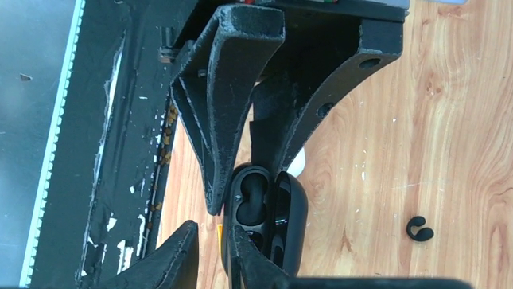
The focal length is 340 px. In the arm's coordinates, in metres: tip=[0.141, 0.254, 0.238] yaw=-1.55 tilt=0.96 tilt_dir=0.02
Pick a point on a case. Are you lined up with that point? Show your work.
Case: pixel (266, 210)
Where the gripper would land if it went straight down: (223, 222)
Gap right in the image ~ 0.026 m
Gap up in the image ~ 0.008 m
Image right, in the arm's axes = (cos(yaw), sin(yaw)) = (cos(-1.55), sin(-1.55)) = (0.021, -1.000)
Image up, in the arm's axes = (-sin(yaw), cos(yaw)) = (1.000, 0.021)
Move = gap right * image right + gap up * image up = 0.026 * (0.021, -1.000) + 0.008 * (1.000, 0.021) = (0.009, -0.026) m
Target = tip + move = (0.141, 0.254) + (0.009, -0.026) = (0.150, 0.228) m
Distance to move = sqrt(0.009**2 + (-0.026)**2) = 0.028 m
Lined up (within 0.02 m)? 0.028 >= 0.02, so no
